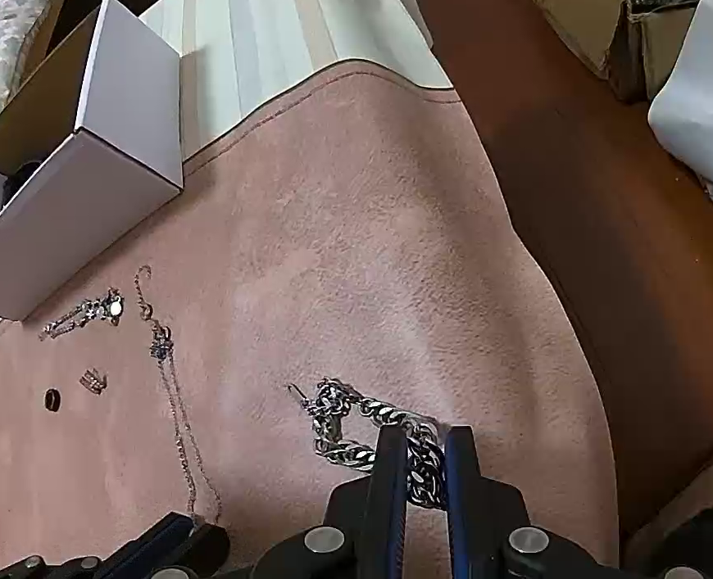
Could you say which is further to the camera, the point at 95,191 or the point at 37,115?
the point at 37,115

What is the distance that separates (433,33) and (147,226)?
2.313 ft

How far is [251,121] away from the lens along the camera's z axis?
9.46 inches

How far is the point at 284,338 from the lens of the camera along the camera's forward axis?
0.195 meters

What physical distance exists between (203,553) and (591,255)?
0.543 meters

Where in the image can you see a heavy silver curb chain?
(345, 419)

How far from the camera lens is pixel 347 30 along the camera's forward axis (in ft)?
0.774

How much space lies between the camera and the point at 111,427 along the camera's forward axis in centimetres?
23.0

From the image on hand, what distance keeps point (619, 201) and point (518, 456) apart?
52.6 centimetres

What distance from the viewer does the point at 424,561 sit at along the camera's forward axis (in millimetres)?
147

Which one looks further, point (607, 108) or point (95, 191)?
point (607, 108)

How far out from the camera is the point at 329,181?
0.206 metres

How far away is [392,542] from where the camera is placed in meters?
0.079

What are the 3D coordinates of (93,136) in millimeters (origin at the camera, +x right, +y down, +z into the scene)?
(-117, -67, 193)

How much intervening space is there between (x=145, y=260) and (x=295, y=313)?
10.5cm

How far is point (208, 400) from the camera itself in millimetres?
204

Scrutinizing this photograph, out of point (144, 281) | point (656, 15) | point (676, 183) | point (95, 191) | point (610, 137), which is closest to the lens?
point (95, 191)

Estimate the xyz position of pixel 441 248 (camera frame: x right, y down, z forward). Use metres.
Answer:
(0.030, -0.015, 0.179)
